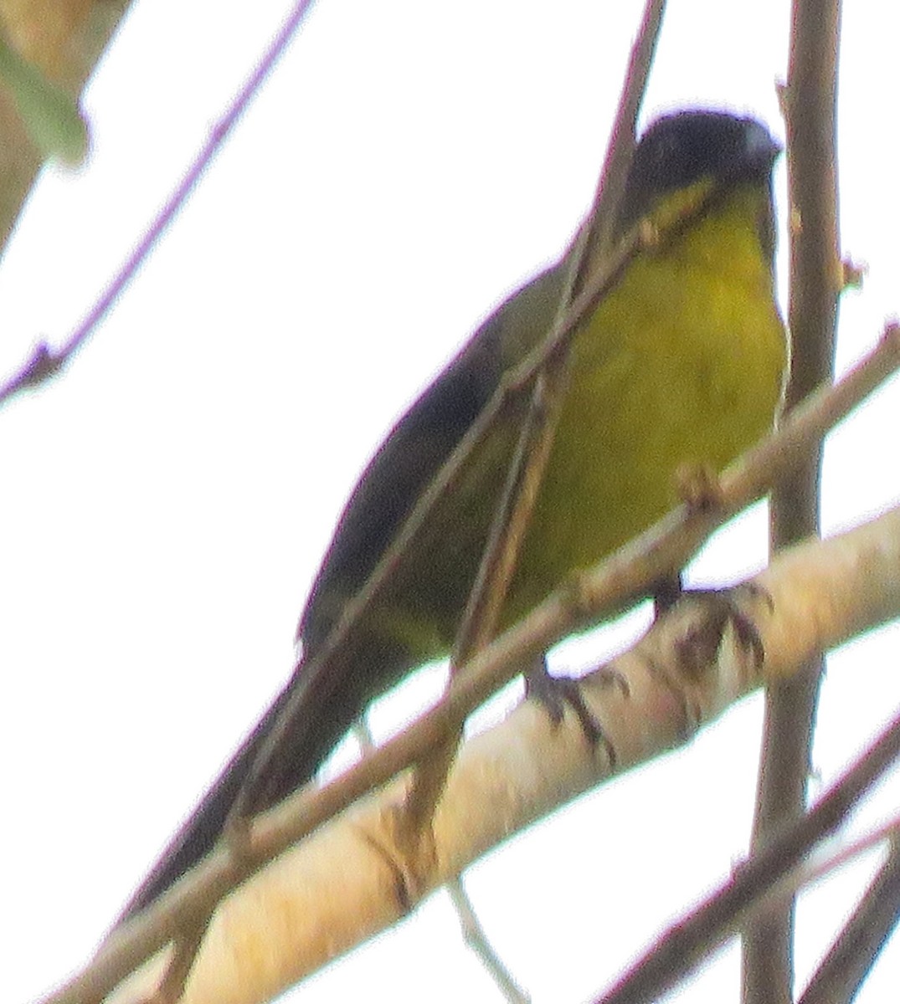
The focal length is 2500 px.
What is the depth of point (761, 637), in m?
0.358
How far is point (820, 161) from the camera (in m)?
0.354
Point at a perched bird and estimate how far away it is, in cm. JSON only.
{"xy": [598, 466], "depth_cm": 42.6}
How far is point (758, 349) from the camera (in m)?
0.441
